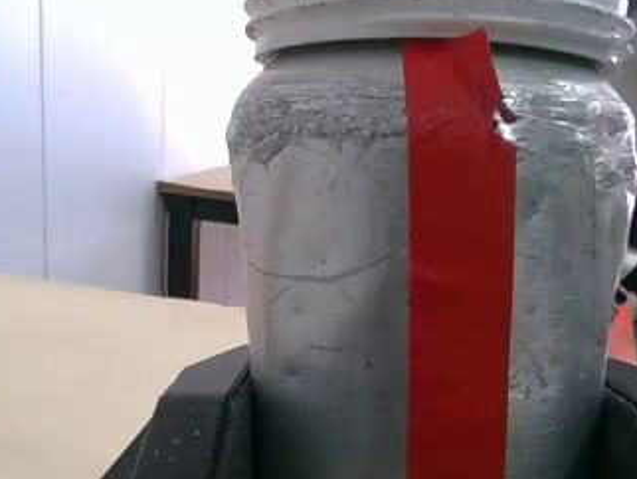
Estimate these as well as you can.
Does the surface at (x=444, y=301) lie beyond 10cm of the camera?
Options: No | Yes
No
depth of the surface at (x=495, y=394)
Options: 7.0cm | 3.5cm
7.0cm
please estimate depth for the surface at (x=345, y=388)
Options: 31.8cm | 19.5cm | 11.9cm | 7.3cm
7.3cm
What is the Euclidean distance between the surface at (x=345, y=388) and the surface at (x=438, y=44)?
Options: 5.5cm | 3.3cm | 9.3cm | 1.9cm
3.3cm
